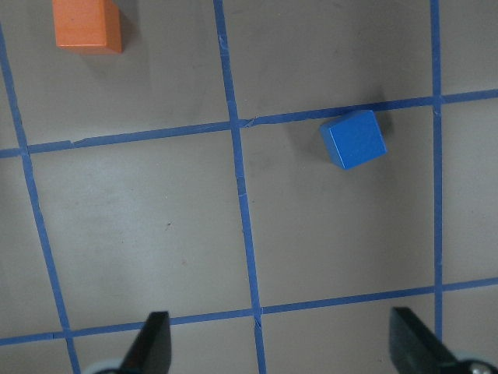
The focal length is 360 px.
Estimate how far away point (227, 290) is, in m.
0.461
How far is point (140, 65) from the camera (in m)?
0.404
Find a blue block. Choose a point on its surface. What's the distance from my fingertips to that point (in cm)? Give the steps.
Where the fingertips would meet: pixel (277, 317), depth ~ 16.0 cm
Blue block: pixel (353, 139), depth ~ 37.7 cm
Ahead = object depth - fingertip depth = 37.7 - 16.0 = 21.7 cm
Right of the fingertips ~ 9.5 cm
Down from the fingertips ~ -10.7 cm
Total distance = sqrt(ahead**2 + right**2 + down**2) = sqrt(21.7**2 + 9.5**2 + (-10.7)**2) = 26.0 cm
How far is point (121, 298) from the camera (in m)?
0.459
